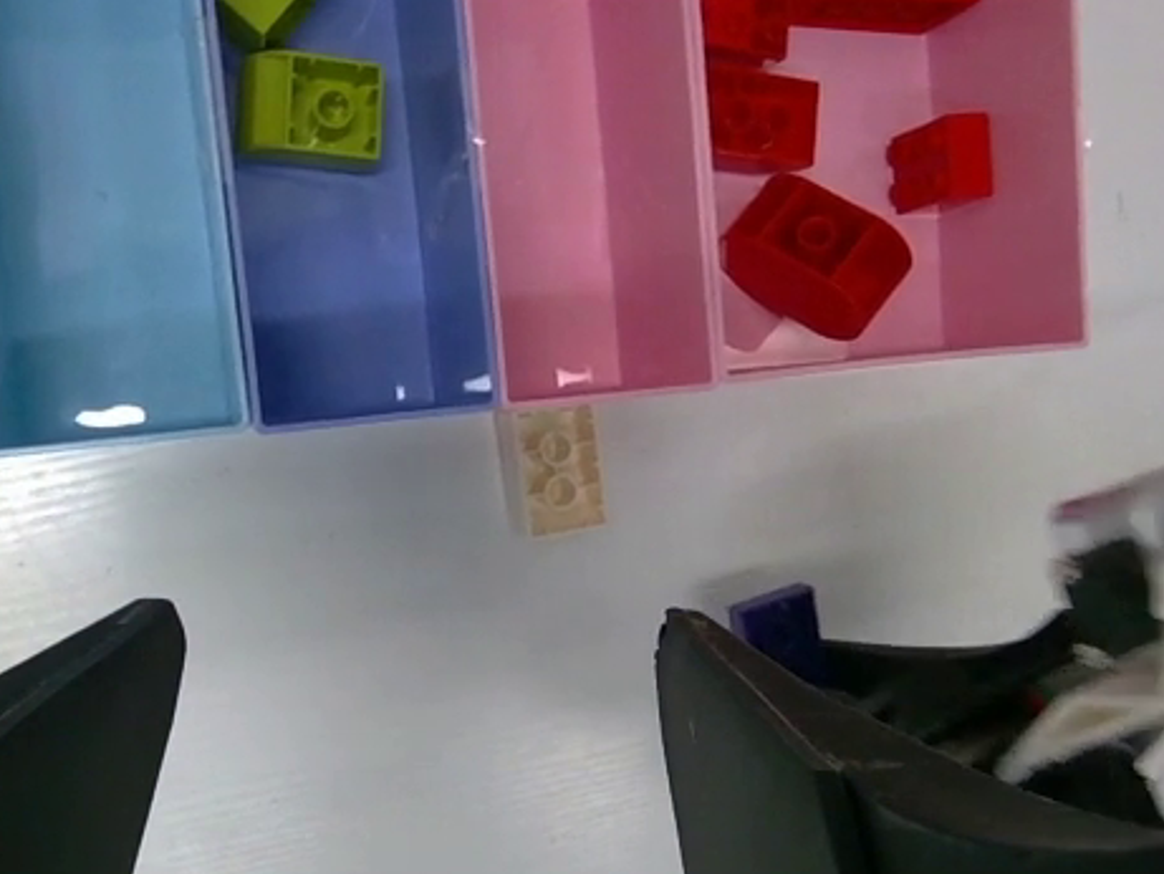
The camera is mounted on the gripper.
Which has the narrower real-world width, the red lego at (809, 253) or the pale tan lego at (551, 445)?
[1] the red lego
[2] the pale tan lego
2
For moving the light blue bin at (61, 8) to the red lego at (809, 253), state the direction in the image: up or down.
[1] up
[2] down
2
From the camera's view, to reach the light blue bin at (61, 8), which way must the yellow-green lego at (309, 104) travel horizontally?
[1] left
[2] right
1
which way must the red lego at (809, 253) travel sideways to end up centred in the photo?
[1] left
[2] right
1
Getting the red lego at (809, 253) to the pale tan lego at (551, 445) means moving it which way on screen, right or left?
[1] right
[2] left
2
